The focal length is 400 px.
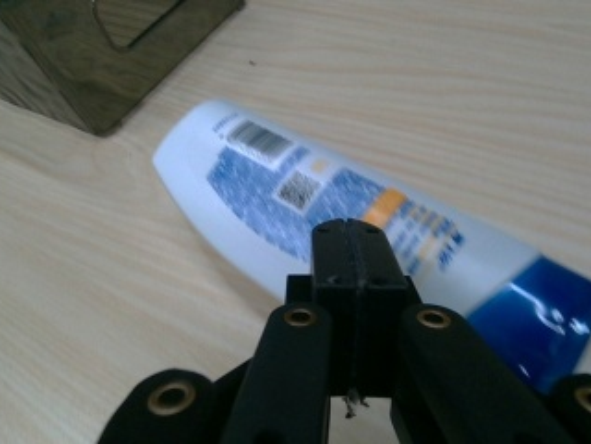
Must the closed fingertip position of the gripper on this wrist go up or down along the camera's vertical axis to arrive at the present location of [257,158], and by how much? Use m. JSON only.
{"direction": "up", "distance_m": 0.031}

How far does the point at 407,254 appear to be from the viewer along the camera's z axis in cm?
10.9

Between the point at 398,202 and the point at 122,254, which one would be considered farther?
the point at 122,254

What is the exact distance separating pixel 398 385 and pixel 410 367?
0.036 ft

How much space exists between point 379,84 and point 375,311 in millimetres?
176

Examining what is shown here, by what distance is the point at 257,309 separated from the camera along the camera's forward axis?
159mm

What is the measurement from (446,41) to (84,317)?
237 mm

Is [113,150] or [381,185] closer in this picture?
[381,185]

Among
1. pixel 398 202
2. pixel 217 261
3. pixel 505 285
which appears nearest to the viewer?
pixel 505 285

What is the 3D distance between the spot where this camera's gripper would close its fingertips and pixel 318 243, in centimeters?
2.2

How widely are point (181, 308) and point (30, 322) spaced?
0.221ft

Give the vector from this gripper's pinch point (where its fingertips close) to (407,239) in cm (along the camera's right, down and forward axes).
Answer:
(2.1, -0.1, 0.3)

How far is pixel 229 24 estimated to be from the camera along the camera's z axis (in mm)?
278

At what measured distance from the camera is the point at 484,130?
0.190m

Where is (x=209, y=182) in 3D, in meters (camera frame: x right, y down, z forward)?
(-0.034, -0.016, 0.159)

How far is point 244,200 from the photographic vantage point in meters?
0.151

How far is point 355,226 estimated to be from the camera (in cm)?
10.0

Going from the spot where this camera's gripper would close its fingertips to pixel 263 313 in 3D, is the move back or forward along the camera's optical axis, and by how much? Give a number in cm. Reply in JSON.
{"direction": "forward", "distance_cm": 4.5}

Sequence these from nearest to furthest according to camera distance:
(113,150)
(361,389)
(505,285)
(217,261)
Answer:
1. (361,389)
2. (505,285)
3. (217,261)
4. (113,150)

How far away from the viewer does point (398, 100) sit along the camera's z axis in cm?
21.1

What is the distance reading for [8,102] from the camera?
0.873ft

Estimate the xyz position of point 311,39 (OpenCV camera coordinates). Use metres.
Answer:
(0.010, -0.115, 0.254)

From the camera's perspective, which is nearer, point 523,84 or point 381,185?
point 381,185

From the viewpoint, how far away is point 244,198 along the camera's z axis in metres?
0.151

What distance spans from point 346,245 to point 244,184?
0.072 m

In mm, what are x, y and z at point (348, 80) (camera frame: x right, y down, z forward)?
(30, -80, 226)

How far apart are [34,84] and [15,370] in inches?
5.67
